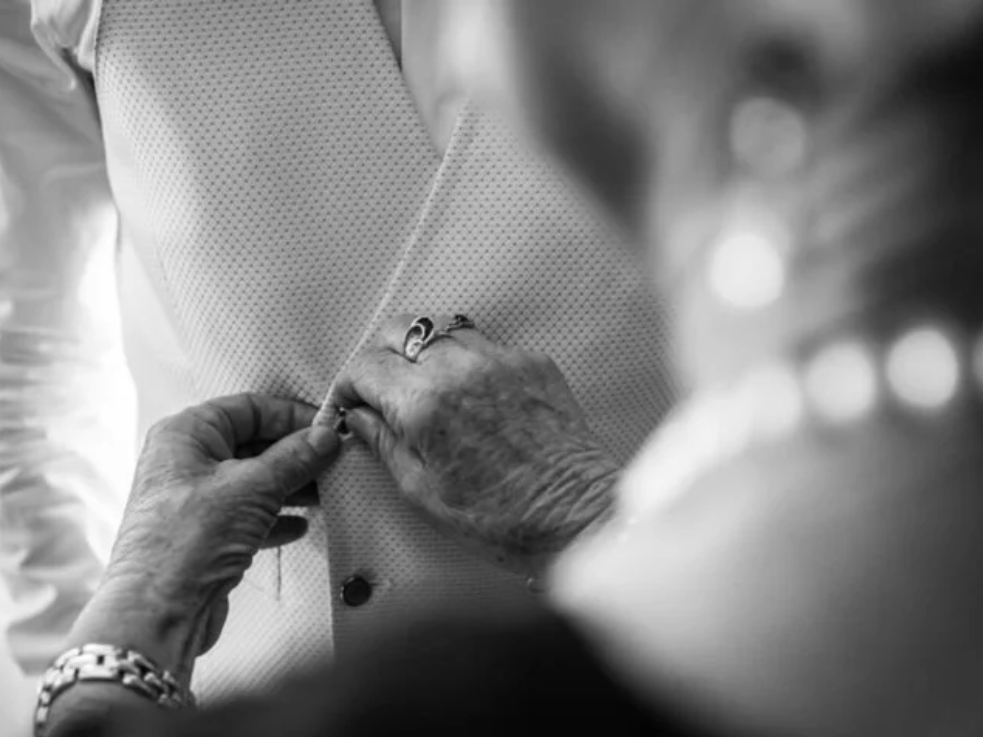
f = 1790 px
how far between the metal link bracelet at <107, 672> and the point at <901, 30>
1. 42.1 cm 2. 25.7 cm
1

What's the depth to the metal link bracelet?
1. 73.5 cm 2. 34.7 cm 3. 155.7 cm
1

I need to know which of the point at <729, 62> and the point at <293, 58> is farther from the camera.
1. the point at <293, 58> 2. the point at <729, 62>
1

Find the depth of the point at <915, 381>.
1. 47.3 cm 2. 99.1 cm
1

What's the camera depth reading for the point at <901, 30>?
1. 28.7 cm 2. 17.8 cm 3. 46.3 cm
3

